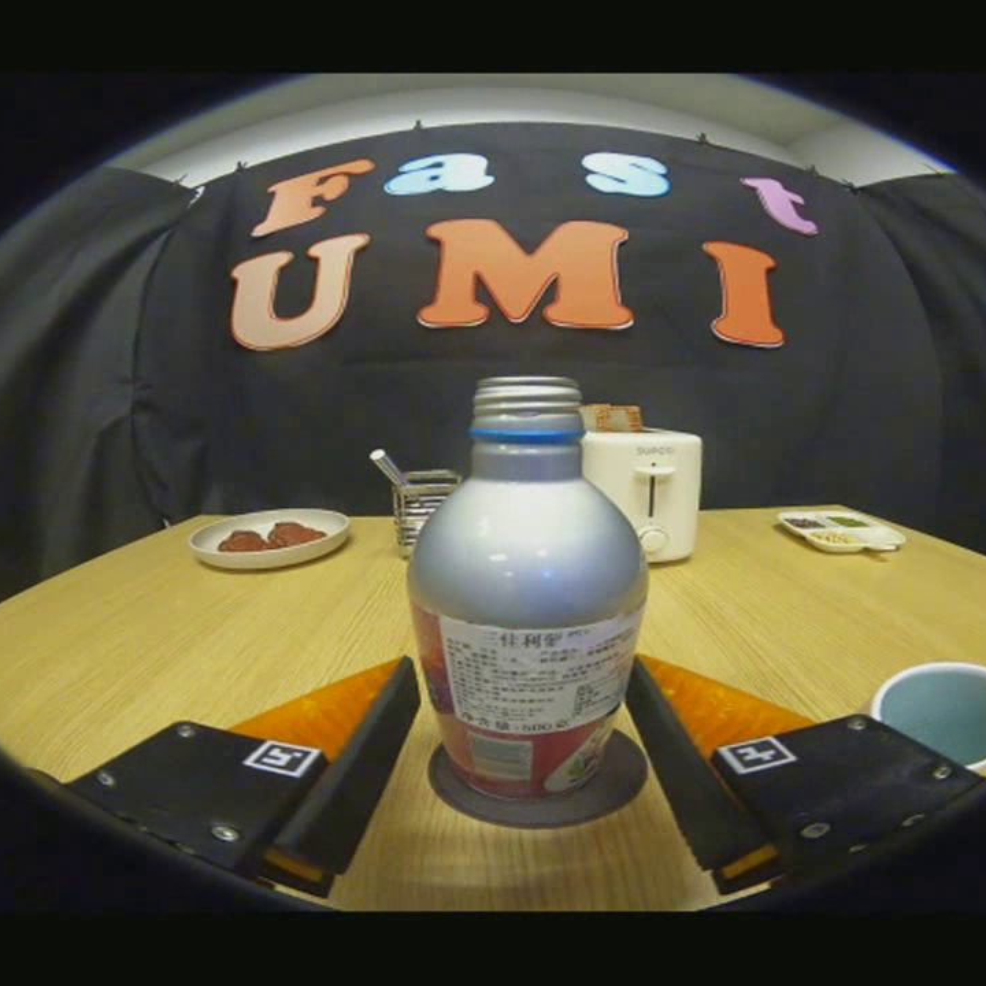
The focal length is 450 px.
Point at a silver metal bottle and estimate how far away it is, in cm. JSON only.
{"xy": [527, 588], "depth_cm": 9.8}
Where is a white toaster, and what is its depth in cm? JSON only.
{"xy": [647, 490], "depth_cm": 36.8}
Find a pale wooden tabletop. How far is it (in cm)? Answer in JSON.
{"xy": [143, 644], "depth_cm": 23.8}
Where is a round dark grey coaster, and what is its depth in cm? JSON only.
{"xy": [538, 796], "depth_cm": 13.0}
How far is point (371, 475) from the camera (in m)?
0.727
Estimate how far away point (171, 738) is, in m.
0.064
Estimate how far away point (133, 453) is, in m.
0.650
